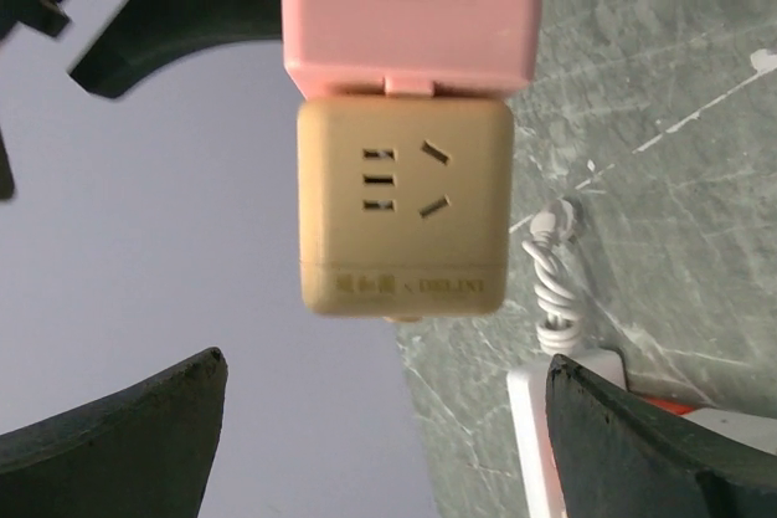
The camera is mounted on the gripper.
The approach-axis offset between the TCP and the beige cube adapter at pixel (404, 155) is 3.2 centimetres.
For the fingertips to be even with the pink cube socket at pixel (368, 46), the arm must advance 4.0 centimetres.
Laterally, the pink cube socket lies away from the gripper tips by 0.3 centimetres to the left.
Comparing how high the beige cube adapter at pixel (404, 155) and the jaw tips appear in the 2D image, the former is higher.
